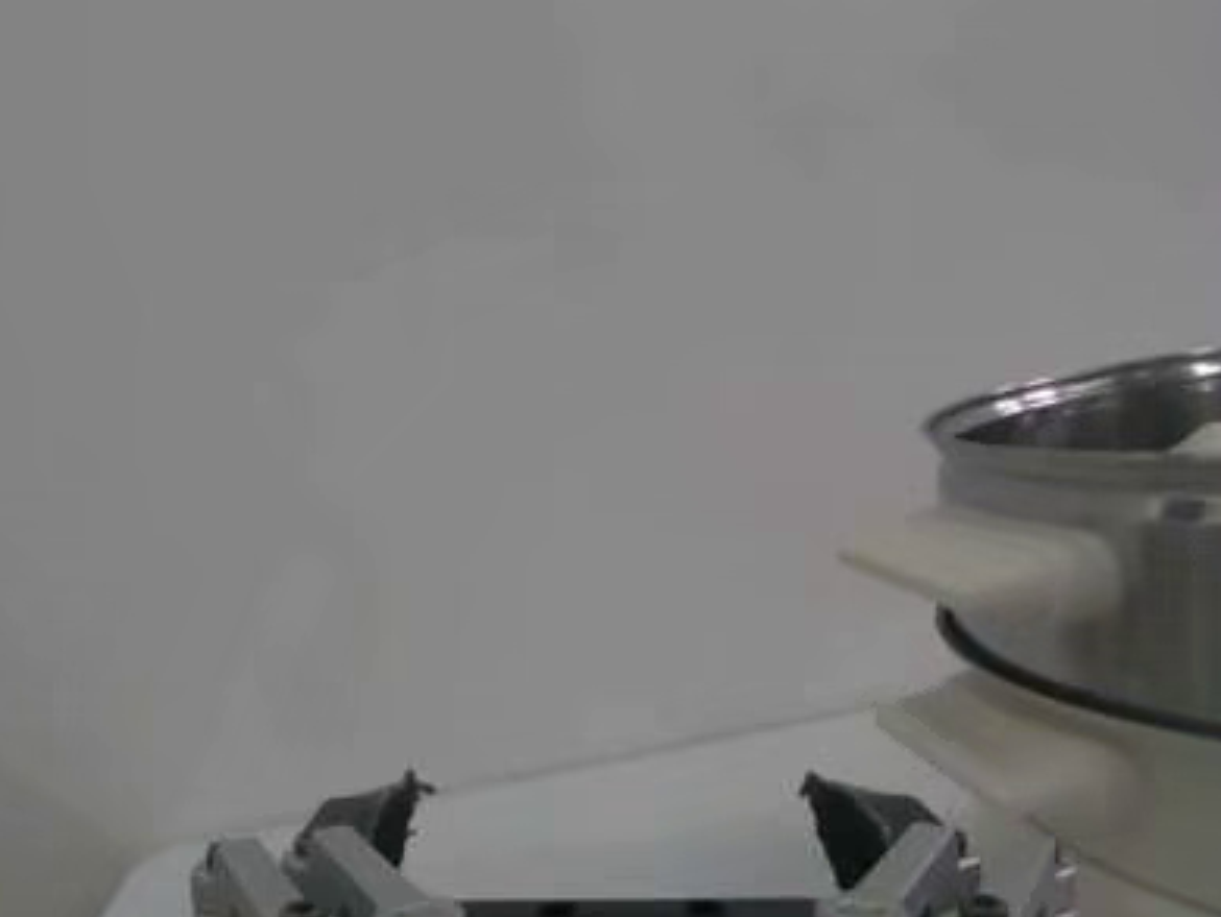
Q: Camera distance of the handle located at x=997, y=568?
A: That's 27.9cm.
